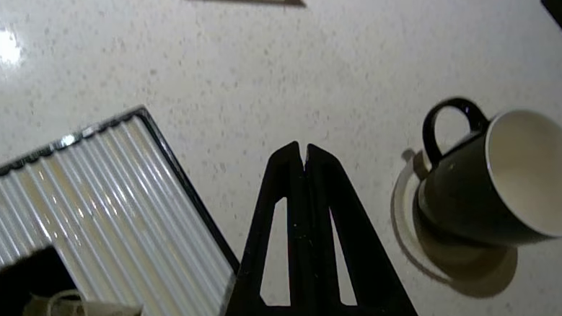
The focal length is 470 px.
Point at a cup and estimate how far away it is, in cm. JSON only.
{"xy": [494, 208], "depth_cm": 29.3}
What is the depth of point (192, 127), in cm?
33.9
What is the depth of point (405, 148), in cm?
39.4
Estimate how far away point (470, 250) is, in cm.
38.0
